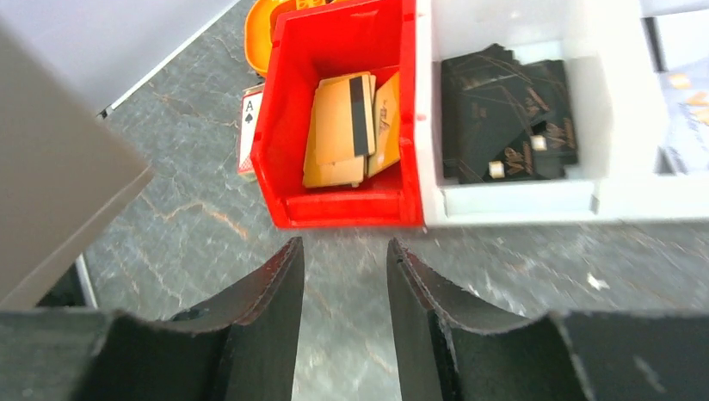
depth of the point at (224, 379): 0.06 meters
farther of the point at (88, 58) and the point at (673, 82): the point at (88, 58)
depth of the point at (681, 73): 0.26 meters
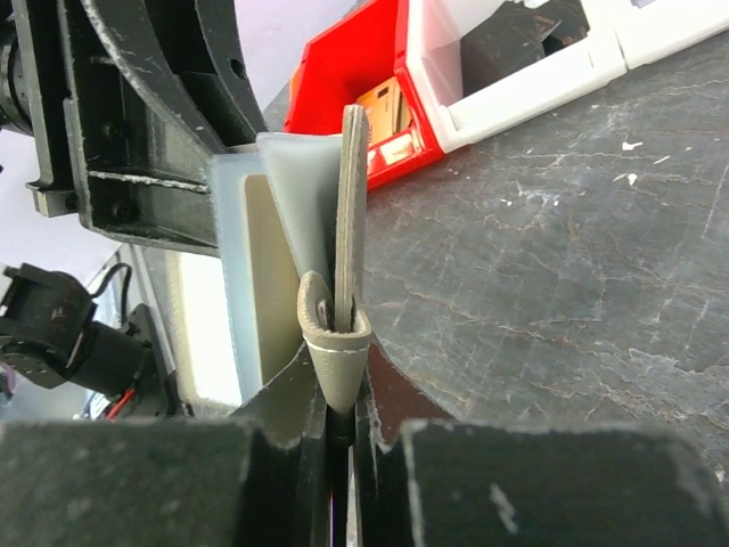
depth of the point at (448, 107): 0.34 meters
farther of the point at (689, 33) and the point at (635, 345): the point at (689, 33)
depth of the point at (116, 350): 0.47 meters
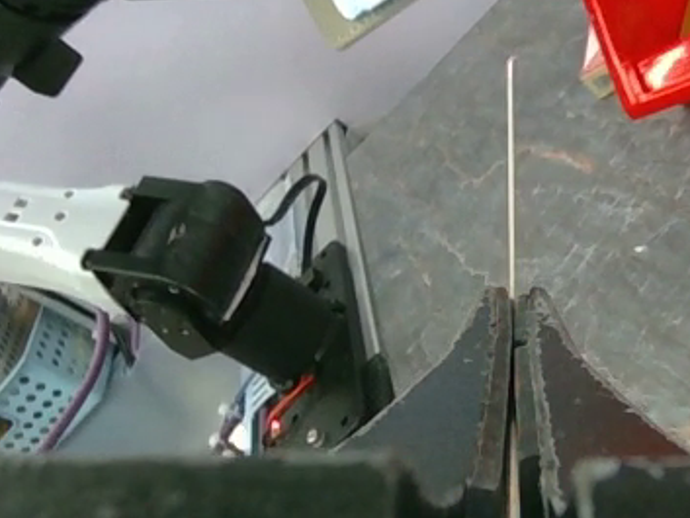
depth of the point at (155, 112): 0.81 meters
farther of the point at (432, 77) and the point at (268, 323): the point at (432, 77)
depth of the point at (542, 96): 0.54 meters
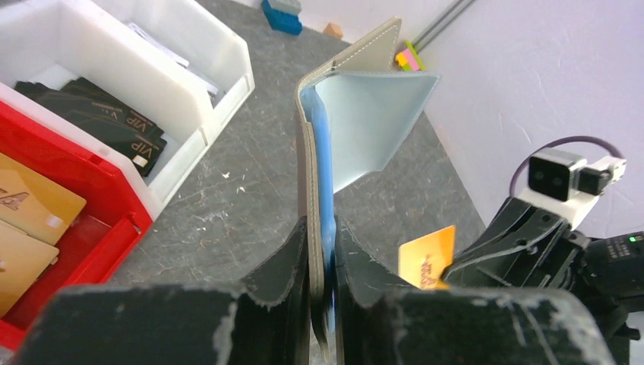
depth of the point at (96, 63): 0.32 meters
farther of the point at (248, 68) and the point at (628, 139): the point at (628, 139)
depth of the point at (617, 96): 0.61 meters
